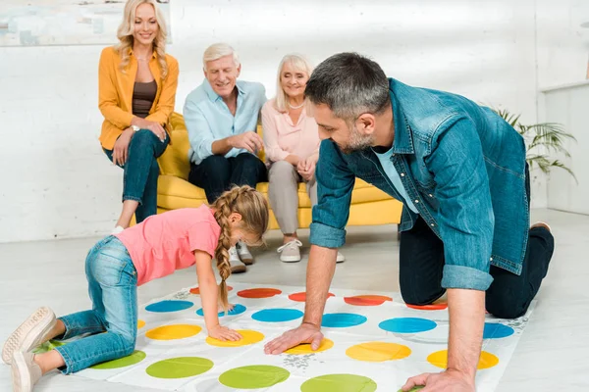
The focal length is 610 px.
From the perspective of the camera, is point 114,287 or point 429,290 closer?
point 114,287

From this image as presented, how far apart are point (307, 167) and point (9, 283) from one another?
4.97 ft

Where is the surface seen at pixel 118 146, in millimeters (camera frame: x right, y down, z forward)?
(-869, -245, 3031)

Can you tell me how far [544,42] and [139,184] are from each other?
135 inches

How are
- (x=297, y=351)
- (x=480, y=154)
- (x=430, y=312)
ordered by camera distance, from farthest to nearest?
1. (x=430, y=312)
2. (x=297, y=351)
3. (x=480, y=154)

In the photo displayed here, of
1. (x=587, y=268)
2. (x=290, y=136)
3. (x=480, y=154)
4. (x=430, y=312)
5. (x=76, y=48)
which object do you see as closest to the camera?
(x=480, y=154)

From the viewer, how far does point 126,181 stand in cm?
293

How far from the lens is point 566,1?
4699 mm

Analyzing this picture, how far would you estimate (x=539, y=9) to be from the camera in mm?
4734

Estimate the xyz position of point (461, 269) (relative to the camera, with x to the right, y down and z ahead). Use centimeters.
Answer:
(35, 15, 127)

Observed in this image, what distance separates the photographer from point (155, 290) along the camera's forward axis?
101 inches

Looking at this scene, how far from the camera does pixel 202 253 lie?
1812mm

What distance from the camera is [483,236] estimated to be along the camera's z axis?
4.23 ft

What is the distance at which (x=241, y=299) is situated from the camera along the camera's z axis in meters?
2.35

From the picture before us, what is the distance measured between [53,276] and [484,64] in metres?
3.51

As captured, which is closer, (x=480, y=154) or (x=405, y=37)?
(x=480, y=154)

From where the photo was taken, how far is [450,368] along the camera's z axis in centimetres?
127

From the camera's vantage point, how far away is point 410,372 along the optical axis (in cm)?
153

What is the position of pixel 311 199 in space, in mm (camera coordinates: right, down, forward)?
(87, 17, 3127)

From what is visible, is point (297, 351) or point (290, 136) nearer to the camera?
point (297, 351)

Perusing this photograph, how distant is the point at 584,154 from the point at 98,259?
3652mm

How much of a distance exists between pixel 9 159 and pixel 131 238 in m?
3.07

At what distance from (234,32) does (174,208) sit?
1.94 meters
